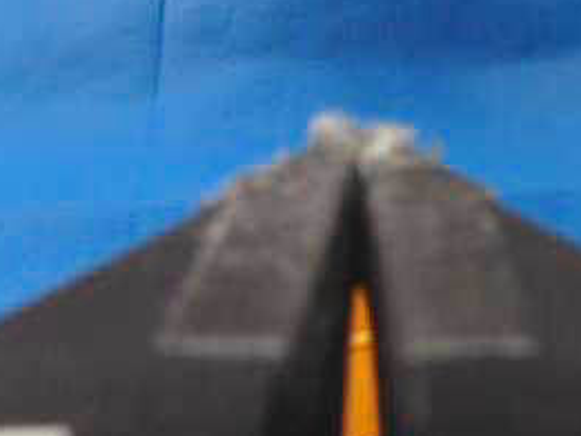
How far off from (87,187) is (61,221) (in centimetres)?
2.6

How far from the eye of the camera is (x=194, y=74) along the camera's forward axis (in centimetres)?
73.9

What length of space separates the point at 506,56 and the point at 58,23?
0.24 meters

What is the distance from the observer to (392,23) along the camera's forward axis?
755mm

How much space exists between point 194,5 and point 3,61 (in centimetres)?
10.4

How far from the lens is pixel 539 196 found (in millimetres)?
647

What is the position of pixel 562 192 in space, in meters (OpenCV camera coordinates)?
(0.123, -0.011, 0.651)

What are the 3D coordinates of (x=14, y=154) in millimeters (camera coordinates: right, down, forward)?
(-129, -30, 684)

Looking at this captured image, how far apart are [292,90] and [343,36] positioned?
49 millimetres

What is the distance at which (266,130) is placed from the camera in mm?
696

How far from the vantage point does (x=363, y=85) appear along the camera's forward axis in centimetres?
72.6

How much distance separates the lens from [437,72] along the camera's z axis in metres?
0.73

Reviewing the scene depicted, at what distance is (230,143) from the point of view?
0.69 m

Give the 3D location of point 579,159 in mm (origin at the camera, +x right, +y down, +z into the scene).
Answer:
(135, -27, 672)

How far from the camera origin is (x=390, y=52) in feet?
2.44

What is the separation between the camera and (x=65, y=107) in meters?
0.71
